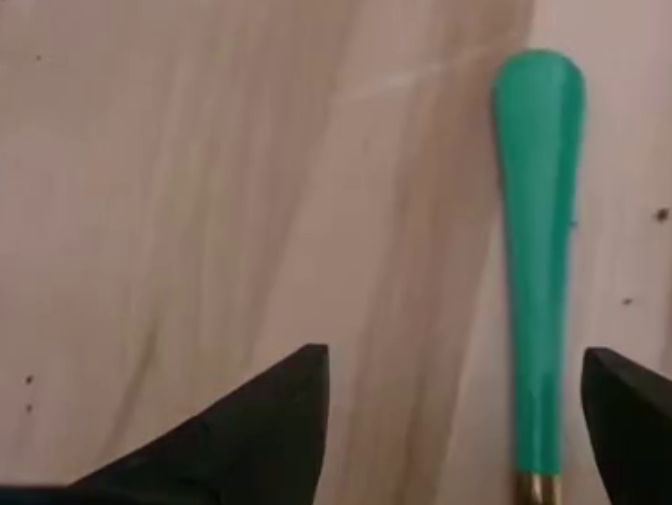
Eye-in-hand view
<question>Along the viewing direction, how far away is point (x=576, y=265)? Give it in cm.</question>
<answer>13.1</answer>
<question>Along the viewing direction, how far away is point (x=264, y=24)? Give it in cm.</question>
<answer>16.9</answer>
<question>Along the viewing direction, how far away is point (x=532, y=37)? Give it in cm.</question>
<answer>15.3</answer>
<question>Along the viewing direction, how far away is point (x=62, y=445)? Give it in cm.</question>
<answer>13.9</answer>
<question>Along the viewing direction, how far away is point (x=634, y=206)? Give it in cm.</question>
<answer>13.3</answer>
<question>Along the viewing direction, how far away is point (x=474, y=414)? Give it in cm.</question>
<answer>12.5</answer>
